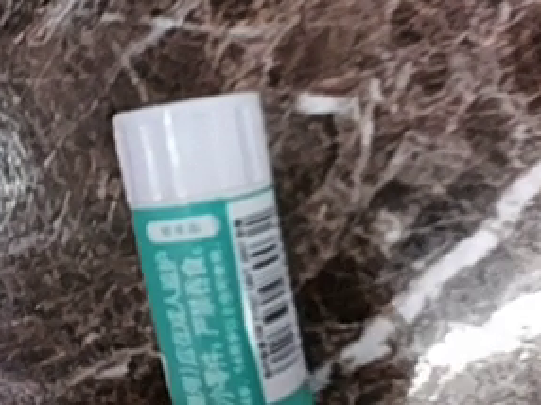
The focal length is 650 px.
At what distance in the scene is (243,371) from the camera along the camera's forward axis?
96mm

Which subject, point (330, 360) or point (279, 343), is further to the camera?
point (330, 360)

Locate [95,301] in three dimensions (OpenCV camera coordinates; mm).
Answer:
(-32, 19, 116)

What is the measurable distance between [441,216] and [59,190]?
7.0 centimetres

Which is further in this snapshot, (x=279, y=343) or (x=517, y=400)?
(x=517, y=400)

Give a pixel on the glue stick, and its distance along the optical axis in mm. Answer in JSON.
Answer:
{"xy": [226, 330], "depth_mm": 95}

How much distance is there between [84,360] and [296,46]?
7.0cm

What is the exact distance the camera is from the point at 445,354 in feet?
0.402

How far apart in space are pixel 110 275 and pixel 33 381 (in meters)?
0.027

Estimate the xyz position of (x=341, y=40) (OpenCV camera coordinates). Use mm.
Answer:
(13, -29, 113)

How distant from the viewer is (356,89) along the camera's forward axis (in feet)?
0.376

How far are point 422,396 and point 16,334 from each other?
7.9 centimetres

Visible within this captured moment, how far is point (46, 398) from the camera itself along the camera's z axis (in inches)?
4.64

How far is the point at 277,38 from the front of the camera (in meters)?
0.112

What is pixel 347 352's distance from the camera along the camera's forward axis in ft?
0.397

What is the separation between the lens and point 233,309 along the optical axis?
0.312 feet

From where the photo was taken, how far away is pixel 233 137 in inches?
3.69
